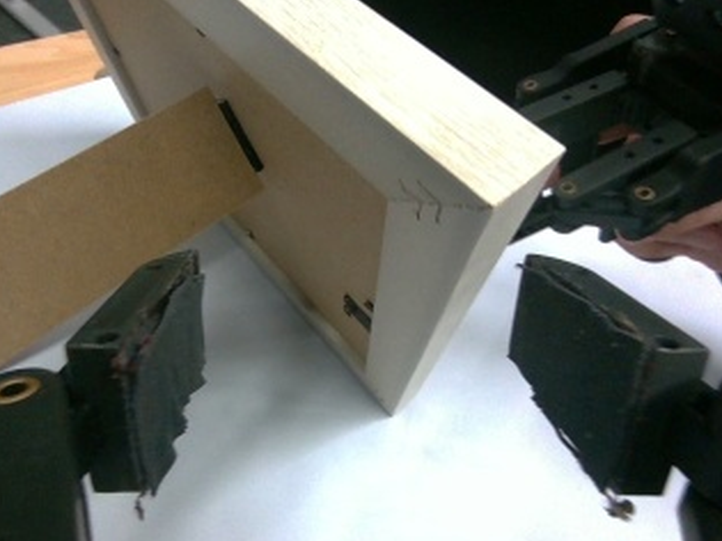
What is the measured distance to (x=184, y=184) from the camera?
0.173 metres

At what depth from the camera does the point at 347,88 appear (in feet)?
0.298

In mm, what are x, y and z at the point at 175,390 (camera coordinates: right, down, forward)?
(-32, 21, 84)

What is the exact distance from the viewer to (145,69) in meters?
0.222

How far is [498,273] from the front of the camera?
362 mm

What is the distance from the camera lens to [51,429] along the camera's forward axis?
5.6 cm

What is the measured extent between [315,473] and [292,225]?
115mm

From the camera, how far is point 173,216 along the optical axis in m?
0.178

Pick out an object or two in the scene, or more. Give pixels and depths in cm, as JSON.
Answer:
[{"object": "rough brown cardboard stand", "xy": [21, 264], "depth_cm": 17.2}]

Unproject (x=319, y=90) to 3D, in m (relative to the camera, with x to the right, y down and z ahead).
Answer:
(-0.009, -0.036, 0.100)

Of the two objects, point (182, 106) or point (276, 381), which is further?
point (276, 381)

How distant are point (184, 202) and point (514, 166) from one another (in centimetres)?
12.9

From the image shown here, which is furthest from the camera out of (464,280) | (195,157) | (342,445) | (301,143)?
(342,445)

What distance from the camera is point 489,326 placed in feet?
1.068

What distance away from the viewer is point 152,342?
0.073 m

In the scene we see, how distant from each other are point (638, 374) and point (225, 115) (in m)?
0.140

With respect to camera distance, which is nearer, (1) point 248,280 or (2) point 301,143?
(2) point 301,143

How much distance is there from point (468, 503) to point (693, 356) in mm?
197
